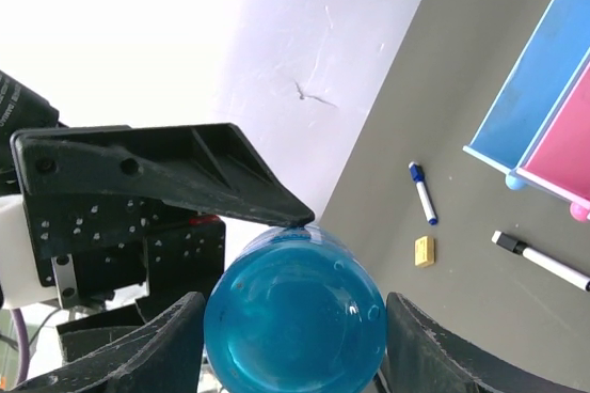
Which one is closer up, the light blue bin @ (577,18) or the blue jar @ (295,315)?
the blue jar
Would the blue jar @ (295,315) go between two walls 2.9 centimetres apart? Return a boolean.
false
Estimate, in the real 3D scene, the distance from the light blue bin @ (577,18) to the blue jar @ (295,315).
roughly 37.4 centimetres
